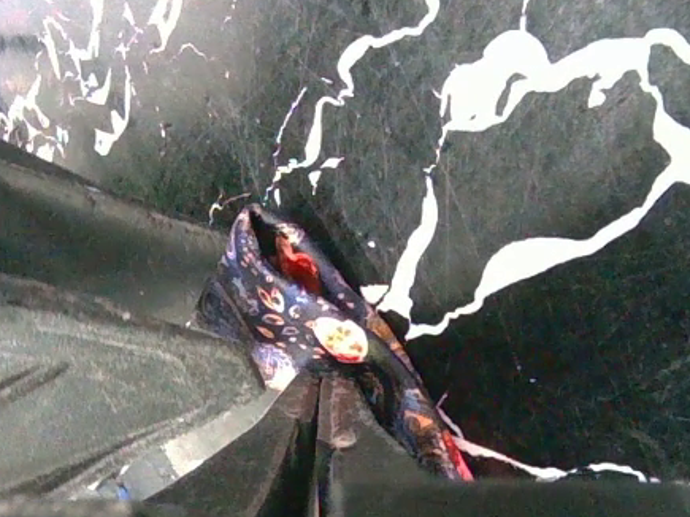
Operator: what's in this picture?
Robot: a bunched piece of dark, colorful patterned fabric sits at the gripper, over a black surface with white marble-like veins.
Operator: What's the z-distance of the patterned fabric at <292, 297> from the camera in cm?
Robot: 13.8 centimetres, roughly.
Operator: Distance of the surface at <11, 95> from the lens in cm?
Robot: 24.4 centimetres or so.
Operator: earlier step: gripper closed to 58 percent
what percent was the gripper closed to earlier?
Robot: it was closed to 58 percent.
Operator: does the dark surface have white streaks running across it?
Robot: yes, white vein-like streaks run across it.
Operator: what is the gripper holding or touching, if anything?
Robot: a dark patterned cloth
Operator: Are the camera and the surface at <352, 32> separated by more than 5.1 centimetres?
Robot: Yes.
